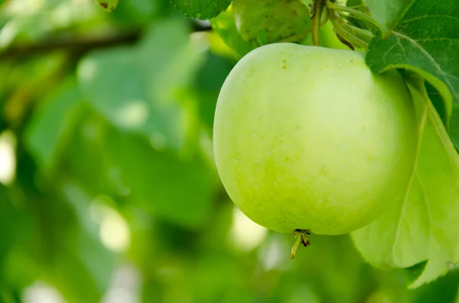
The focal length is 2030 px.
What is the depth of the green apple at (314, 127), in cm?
63.0
